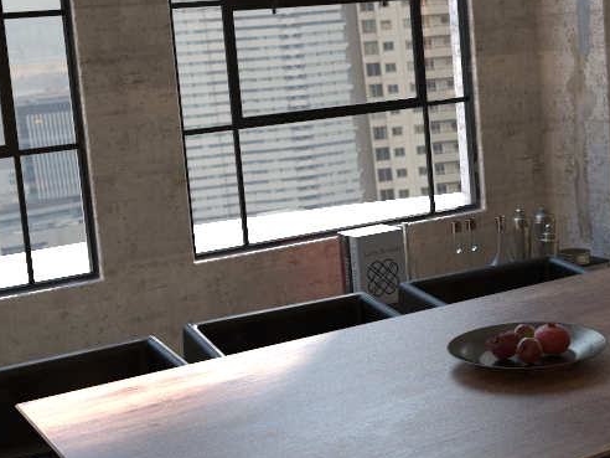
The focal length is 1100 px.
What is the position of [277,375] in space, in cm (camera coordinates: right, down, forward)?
(-8, 41, 310)

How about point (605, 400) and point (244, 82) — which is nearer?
point (605, 400)

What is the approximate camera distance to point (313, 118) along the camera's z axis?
5.77 m

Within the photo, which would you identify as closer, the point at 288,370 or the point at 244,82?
the point at 288,370

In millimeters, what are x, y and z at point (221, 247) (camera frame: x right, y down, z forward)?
(-422, 92, 5628)

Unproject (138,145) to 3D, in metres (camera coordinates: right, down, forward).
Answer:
(-0.80, -0.40, 5.29)

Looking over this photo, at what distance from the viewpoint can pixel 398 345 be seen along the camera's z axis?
3.27m

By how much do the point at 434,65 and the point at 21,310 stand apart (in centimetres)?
257

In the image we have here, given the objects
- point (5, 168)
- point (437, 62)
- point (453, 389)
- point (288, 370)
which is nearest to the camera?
point (453, 389)

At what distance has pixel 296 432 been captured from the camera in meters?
2.64

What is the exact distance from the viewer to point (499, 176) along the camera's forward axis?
629cm

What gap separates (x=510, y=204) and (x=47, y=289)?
268 centimetres

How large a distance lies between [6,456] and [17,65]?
85.4 inches

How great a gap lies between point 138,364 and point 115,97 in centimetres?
189

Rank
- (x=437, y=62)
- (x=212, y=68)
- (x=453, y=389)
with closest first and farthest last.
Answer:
1. (x=453, y=389)
2. (x=212, y=68)
3. (x=437, y=62)

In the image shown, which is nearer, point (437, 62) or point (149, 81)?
point (149, 81)

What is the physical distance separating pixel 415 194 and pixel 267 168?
0.93 meters

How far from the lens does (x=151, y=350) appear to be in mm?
3664

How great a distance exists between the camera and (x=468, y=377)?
2.91 meters

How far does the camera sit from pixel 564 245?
639 centimetres

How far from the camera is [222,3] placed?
215 inches

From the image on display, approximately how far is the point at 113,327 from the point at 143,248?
395 mm

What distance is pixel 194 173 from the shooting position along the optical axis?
18.1 ft
